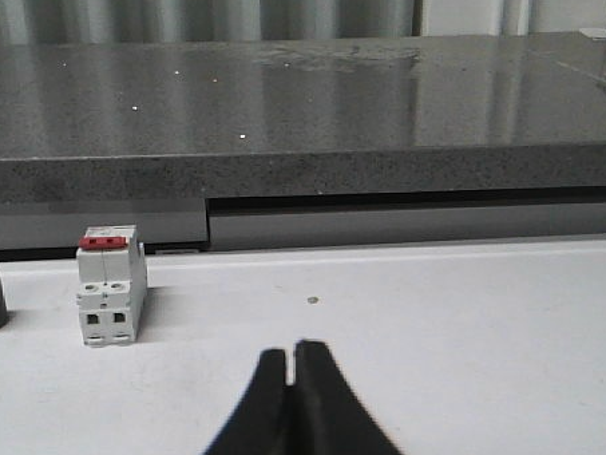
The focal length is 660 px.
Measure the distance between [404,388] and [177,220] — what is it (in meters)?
0.267

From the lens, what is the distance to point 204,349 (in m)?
0.461

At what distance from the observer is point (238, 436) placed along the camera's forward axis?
83 millimetres

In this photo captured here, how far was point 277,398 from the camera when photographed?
9.3cm

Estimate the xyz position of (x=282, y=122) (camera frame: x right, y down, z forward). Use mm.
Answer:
(-19, -101, 633)

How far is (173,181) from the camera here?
21.71 inches

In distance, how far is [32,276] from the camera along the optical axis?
557 mm

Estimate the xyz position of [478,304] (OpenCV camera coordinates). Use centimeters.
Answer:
(13.6, 6.0, 51.6)

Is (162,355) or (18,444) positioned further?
(162,355)

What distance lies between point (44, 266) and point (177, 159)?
6.03 inches

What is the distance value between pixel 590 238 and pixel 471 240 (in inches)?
4.33

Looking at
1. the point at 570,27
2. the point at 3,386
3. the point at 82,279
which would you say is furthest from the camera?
the point at 570,27

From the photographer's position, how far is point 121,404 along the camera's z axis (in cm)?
40.9

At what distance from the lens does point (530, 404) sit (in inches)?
16.13

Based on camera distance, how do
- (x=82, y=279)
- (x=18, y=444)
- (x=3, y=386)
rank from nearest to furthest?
(x=18, y=444) < (x=3, y=386) < (x=82, y=279)

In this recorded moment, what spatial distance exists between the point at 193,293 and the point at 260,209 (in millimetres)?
111

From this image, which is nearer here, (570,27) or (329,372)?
(329,372)

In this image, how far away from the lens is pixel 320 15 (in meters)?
1.037

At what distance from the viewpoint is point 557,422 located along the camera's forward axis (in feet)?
1.299

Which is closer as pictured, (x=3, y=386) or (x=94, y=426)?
(x=94, y=426)

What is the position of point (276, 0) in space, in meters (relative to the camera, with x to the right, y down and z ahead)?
(-0.042, -0.353, 1.020)

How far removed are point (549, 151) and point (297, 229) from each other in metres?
0.228

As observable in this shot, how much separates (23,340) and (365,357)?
0.244 m
